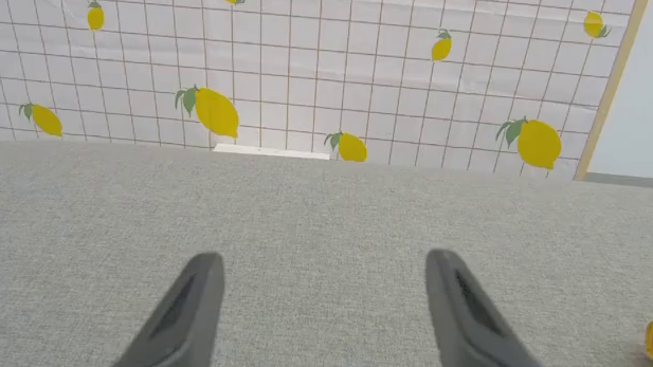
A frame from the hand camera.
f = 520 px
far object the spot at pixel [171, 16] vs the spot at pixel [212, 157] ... The spot at pixel [171, 16].
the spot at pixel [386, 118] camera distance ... 37.2in.
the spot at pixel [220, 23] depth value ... 34.9in.
